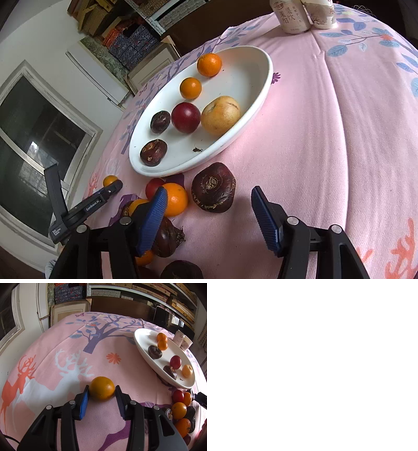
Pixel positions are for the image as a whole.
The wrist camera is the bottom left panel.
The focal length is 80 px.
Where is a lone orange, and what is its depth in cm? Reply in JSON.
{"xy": [101, 387], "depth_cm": 9.7}
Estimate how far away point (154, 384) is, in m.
0.136
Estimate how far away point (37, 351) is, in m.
0.164
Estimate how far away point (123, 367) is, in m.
0.157
